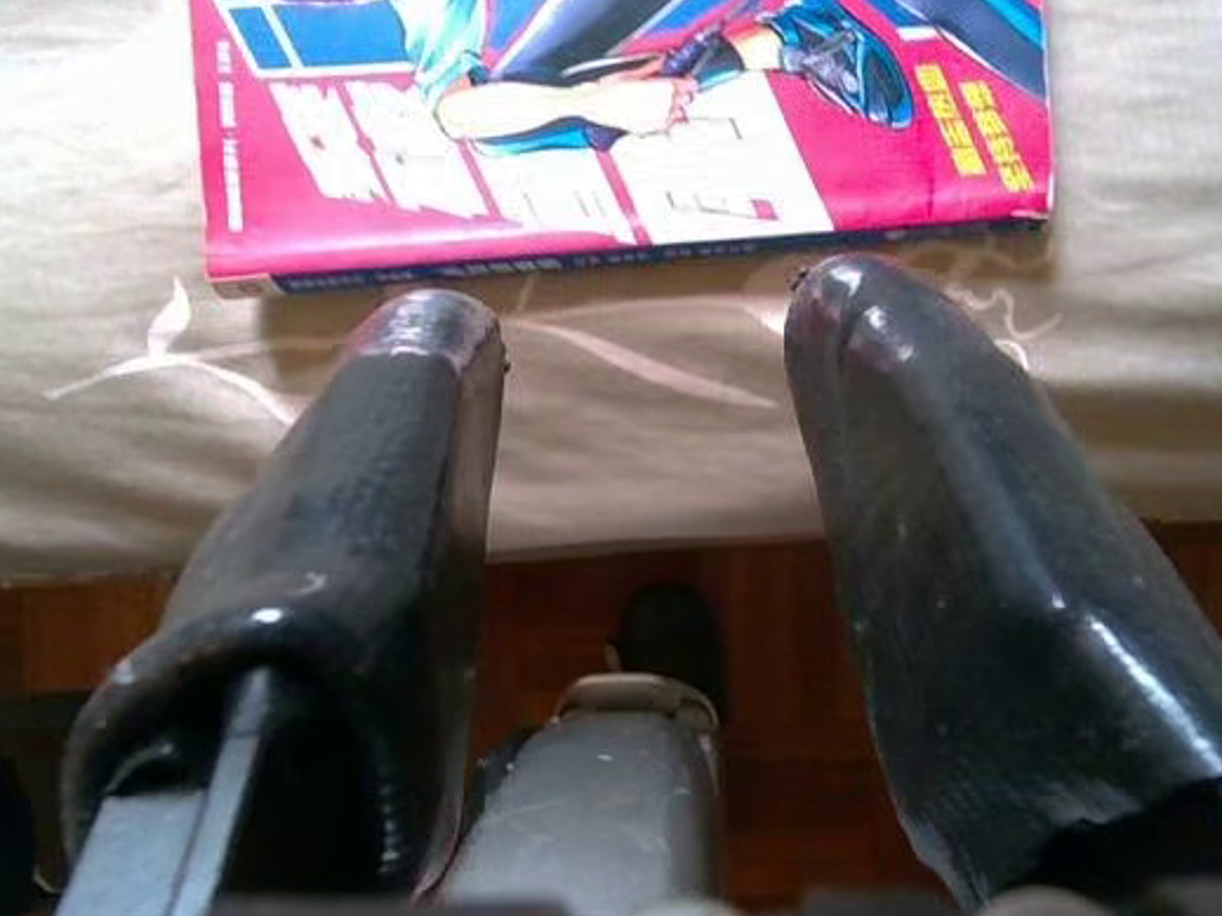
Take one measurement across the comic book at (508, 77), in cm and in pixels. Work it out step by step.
Physical size ≈ 21.8 cm
Endpoints: (198, 94), (1042, 48)
Size in pixels = √((1042 − 198)² + (94 − 48)²) = 845 px
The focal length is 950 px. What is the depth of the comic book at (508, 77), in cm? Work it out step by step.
Depth = focal length × physical size / size in pixels = 950 × 21.8 / 845 = 24.5 cm
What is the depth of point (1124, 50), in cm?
23.1
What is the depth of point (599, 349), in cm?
25.0
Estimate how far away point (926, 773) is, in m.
0.07
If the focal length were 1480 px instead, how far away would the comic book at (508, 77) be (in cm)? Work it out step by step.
Depth = focal length × physical size / size in pixels = 1480 × 21.8 / 845 = 38.2 cm
